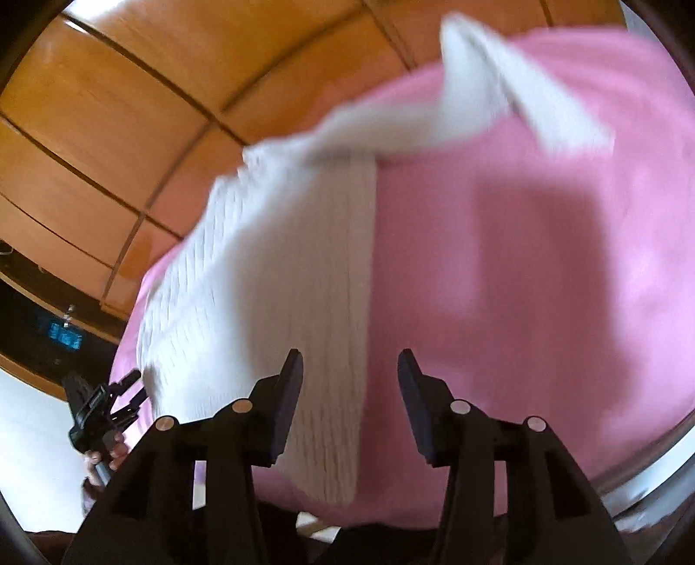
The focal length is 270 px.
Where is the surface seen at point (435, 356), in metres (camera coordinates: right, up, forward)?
(0.054, -0.039, 0.150)

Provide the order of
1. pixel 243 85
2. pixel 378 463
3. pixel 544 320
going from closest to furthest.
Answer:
pixel 544 320, pixel 378 463, pixel 243 85

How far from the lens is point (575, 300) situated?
4.36 inches

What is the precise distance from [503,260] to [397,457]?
13.9 centimetres

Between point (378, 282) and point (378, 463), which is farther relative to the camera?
point (378, 282)

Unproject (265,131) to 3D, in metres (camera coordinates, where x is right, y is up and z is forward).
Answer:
(-0.162, 0.322, 0.447)

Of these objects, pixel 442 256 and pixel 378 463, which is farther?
pixel 442 256

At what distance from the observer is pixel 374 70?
1.178ft

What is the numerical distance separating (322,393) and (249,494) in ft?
0.45

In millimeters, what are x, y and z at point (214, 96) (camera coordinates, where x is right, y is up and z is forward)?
(-247, 367, 356)

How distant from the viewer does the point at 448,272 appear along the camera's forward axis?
166 millimetres

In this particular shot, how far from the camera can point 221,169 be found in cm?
50.2

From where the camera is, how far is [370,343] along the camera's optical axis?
0.18 metres

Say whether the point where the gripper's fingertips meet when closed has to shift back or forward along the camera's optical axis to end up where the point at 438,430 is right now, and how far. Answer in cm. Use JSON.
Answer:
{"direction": "back", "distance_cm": 6.1}

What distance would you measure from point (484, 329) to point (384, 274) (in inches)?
3.28

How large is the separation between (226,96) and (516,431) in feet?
1.90

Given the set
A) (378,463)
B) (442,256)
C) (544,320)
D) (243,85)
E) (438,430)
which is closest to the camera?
(438,430)

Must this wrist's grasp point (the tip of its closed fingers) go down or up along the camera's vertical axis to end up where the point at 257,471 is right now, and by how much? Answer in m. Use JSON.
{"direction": "down", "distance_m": 0.123}

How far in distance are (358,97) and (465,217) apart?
1.211ft

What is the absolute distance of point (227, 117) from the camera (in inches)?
15.82

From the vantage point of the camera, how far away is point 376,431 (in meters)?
0.15

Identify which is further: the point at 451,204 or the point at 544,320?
the point at 451,204

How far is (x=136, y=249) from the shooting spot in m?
0.64

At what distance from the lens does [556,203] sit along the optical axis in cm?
13.2

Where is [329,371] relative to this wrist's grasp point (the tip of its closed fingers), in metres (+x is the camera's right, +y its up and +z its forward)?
(-0.013, -0.020, 0.055)

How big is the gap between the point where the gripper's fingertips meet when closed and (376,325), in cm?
5.8

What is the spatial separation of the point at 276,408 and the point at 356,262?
147 millimetres
